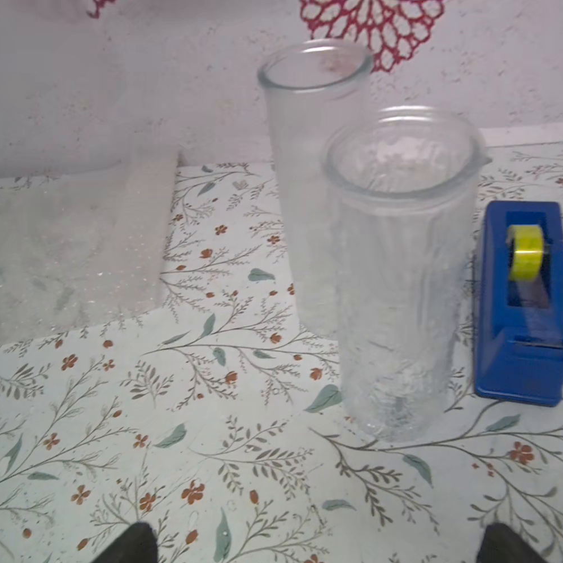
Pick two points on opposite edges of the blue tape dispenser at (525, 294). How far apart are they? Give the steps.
Actual size ≈ 15.7 cm
Endpoints: (523, 402), (527, 202)
Size in pixels = sqrt((527 - 523)^2 + (402 - 202)^2) = 200 px
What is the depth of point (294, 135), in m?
0.230
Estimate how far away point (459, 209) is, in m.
0.149
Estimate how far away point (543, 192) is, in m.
0.431
